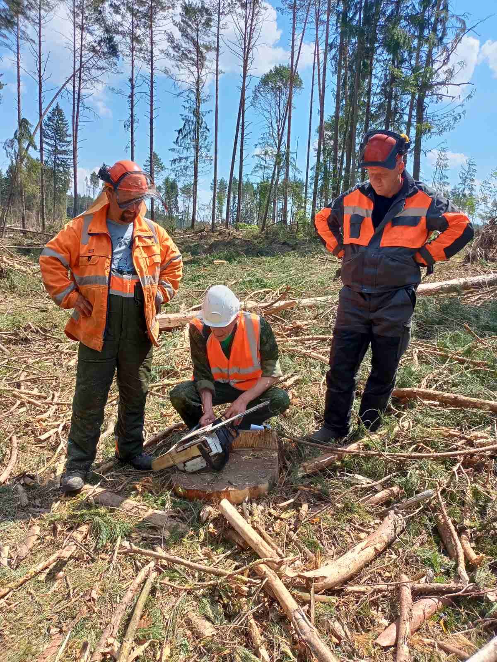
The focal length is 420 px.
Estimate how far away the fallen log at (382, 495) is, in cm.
273.2
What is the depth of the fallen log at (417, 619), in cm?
196.6
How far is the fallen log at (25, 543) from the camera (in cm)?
242.8
